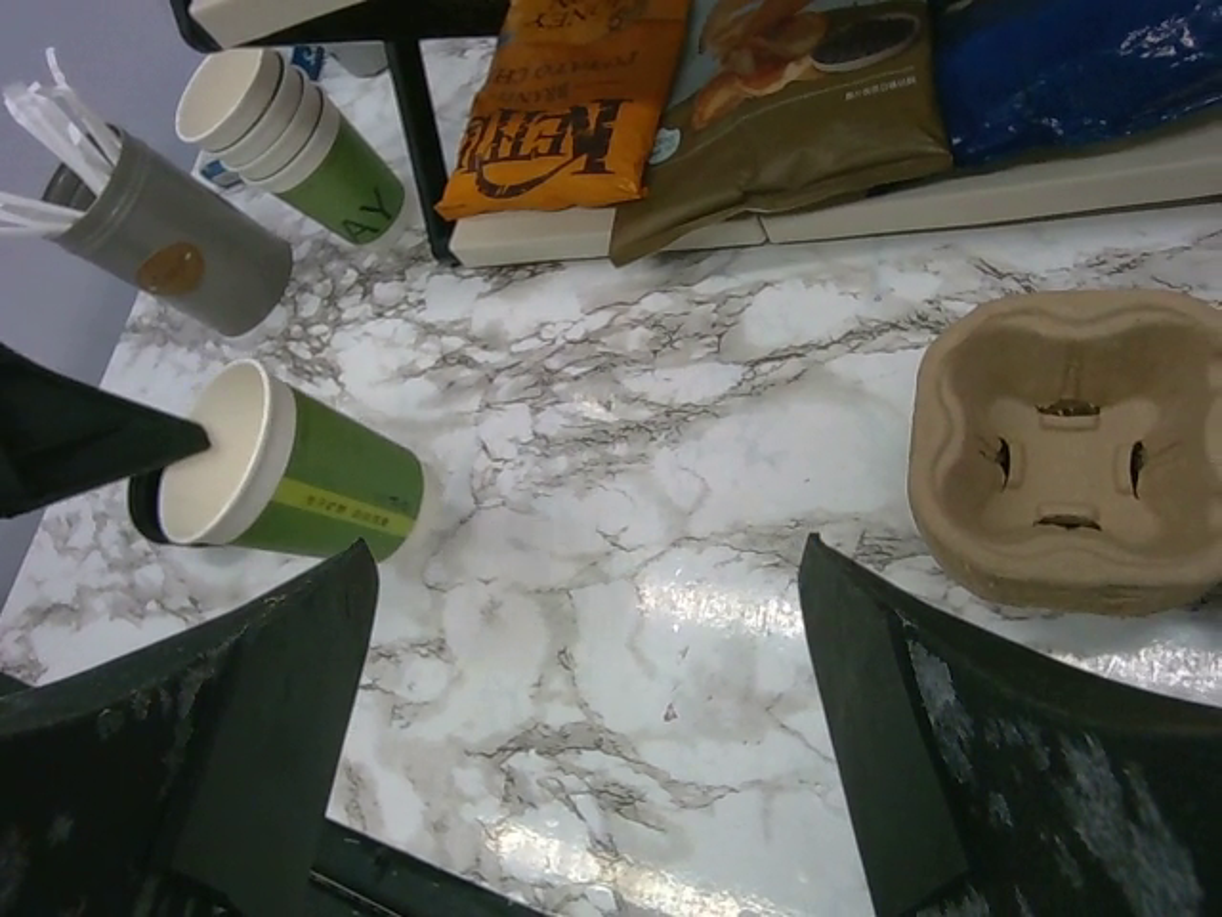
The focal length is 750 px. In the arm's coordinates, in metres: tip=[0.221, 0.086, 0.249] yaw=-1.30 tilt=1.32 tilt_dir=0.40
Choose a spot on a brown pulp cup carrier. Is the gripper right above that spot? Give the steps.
Brown pulp cup carrier: pixel (1066, 453)
Spot straight below the gripper: (841, 690)
Error right in the image ≈ 0.107 m
Error up in the image ≈ 0.075 m
Image right, in the arm's axes = (cos(yaw), sin(yaw)) = (cos(-1.30), sin(-1.30)) = (0.267, -0.964)
Image up, in the arm's axes = (-sin(yaw), cos(yaw)) = (0.964, 0.267)
Move = error right × image right + error up × image up = 0.107 × (0.267, -0.964) + 0.075 × (0.964, 0.267) = (0.101, -0.083) m
New position = tip + move = (0.221, 0.086) + (0.101, -0.083) = (0.322, 0.003) m
Length of the move = √(0.101² + (-0.083)²) = 0.131 m
Lined up (within 0.02 m)? 0.131 ≥ 0.02, so no
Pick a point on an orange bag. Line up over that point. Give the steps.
Orange bag: pixel (569, 104)
Spot straight below the gripper: (841, 690)
Error right in the image ≈ -0.108 m
Error up in the image ≈ 0.358 m
Image right, in the arm's axes = (cos(yaw), sin(yaw)) = (cos(-1.30), sin(-1.30)) = (0.267, -0.964)
Image up, in the arm's axes = (-sin(yaw), cos(yaw)) = (0.964, 0.267)
Move = error right × image right + error up × image up = -0.108 × (0.267, -0.964) + 0.358 × (0.964, 0.267) = (0.316, 0.200) m
New position = tip + move = (0.221, 0.086) + (0.316, 0.200) = (0.537, 0.286) m
Length of the move = √(0.316² + 0.200²) = 0.374 m
Lined up to begin with (within 0.02 m)? 0.374 ≥ 0.02, so no
